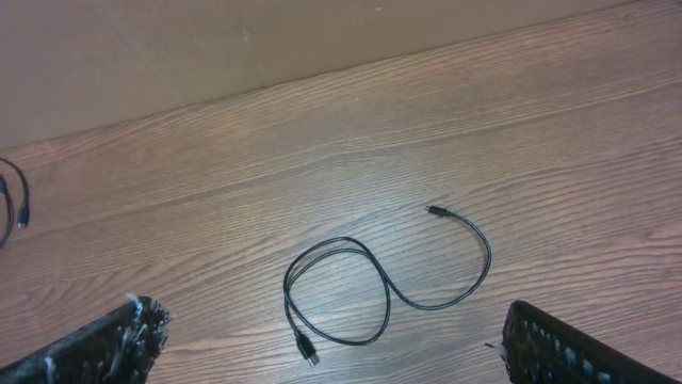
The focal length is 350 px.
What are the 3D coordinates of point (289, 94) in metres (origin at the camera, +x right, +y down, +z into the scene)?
(-0.082, -0.162, 0.582)

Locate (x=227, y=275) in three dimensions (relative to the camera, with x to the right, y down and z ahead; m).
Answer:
(-0.158, 0.121, 0.493)

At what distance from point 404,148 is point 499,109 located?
0.165 meters

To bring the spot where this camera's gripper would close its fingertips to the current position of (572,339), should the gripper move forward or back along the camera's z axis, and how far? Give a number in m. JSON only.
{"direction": "back", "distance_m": 0.025}

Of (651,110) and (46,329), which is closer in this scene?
(46,329)

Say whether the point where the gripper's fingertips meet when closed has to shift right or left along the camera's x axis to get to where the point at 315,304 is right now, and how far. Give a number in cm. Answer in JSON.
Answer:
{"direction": "left", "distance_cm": 3.0}

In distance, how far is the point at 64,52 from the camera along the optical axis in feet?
1.450

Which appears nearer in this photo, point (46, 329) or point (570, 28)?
point (46, 329)

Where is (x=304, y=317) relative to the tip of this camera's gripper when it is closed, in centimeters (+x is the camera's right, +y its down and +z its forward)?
(-4.5, 13.6, 37.0)

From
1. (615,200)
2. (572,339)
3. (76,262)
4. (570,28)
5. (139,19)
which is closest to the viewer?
(572,339)

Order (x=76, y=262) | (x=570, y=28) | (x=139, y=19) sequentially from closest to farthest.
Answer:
(x=139, y=19) → (x=76, y=262) → (x=570, y=28)

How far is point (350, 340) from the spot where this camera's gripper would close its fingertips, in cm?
39.4

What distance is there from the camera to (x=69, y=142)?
586mm

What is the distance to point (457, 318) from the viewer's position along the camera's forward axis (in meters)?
0.452

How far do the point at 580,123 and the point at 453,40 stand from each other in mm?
239

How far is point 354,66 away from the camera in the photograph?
0.589 m

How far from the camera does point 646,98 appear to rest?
530 mm

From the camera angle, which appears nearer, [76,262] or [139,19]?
[139,19]

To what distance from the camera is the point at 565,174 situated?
502mm

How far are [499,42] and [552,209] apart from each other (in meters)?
0.296

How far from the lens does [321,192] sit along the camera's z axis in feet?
1.713

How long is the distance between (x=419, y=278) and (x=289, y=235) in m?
0.193

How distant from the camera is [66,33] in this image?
0.418 meters

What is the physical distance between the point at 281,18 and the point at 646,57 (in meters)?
0.579

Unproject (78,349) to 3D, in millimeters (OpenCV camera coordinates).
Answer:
(-50, 30, 66)

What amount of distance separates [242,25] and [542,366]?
1.641 ft

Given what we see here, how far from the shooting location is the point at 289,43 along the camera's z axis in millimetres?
513
